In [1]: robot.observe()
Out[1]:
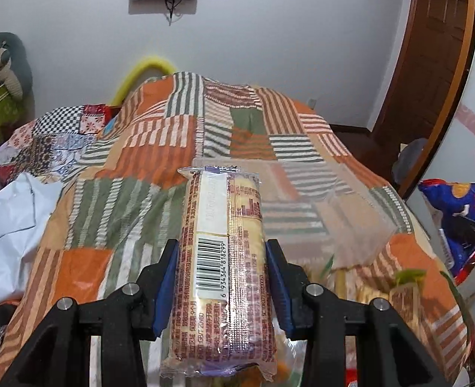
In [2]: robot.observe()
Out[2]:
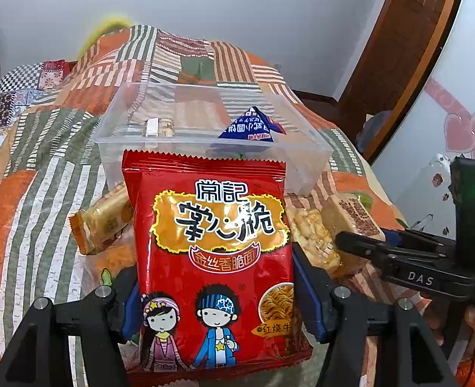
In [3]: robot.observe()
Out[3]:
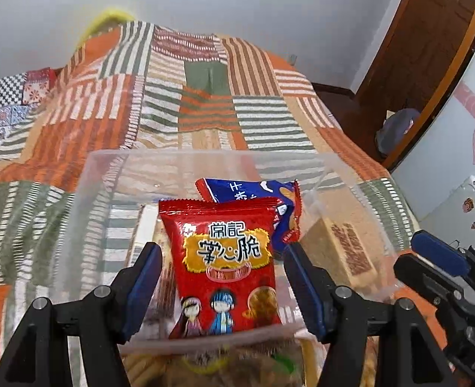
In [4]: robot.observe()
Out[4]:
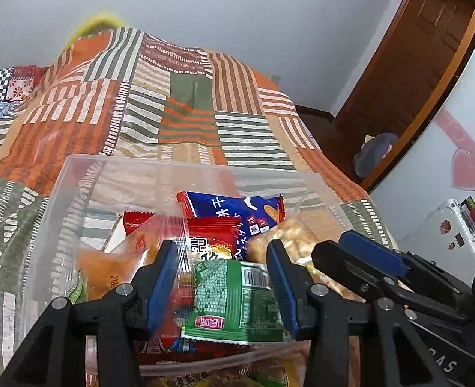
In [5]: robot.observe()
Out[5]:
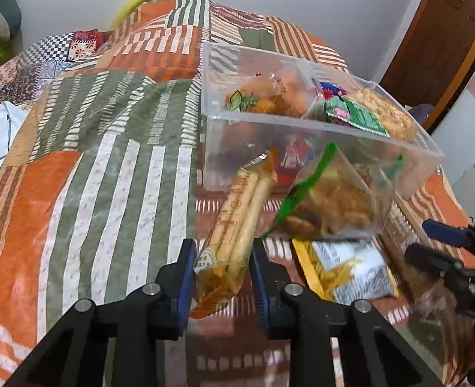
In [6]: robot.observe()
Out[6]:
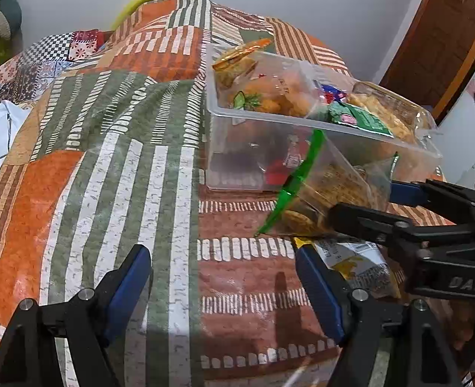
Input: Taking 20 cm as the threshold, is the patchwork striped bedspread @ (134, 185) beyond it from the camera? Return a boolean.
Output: False
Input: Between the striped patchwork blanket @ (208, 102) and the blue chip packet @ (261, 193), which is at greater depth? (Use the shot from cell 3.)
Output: The striped patchwork blanket
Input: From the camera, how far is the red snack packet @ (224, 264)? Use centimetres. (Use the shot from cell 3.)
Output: Roughly 16.0 cm
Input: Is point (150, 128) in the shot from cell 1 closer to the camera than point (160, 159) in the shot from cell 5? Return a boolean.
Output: False
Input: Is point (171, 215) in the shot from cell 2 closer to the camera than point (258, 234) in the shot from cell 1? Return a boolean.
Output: True
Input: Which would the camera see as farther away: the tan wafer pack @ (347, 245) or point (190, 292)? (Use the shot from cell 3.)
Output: The tan wafer pack @ (347, 245)
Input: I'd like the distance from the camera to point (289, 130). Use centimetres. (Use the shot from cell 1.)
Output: Roughly 66.0 cm
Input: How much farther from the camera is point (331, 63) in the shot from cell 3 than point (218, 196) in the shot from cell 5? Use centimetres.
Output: 149.0 cm
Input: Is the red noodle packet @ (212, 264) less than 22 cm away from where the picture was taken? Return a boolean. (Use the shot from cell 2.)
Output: True
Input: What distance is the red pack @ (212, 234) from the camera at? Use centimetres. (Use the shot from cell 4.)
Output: Roughly 17.2 cm
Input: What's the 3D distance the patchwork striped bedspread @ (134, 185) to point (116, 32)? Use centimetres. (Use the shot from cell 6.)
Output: Roughly 63.6 cm
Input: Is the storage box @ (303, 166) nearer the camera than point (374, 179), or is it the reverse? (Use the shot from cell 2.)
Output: The storage box @ (303, 166)
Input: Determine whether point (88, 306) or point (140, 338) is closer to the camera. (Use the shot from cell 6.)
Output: Point (88, 306)
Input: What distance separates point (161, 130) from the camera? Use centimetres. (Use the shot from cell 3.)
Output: Roughly 37.8 cm
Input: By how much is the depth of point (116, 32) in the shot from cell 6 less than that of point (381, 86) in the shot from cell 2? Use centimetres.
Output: 112.3 cm
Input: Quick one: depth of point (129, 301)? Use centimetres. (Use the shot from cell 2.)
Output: Roughly 7.1 cm
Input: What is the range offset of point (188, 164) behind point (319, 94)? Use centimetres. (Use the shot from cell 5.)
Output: Roughly 2.7 cm
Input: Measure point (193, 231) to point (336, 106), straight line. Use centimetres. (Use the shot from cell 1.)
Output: Roughly 217.1 cm
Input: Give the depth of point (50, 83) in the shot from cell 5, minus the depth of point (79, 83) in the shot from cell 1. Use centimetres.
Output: -92.3 cm
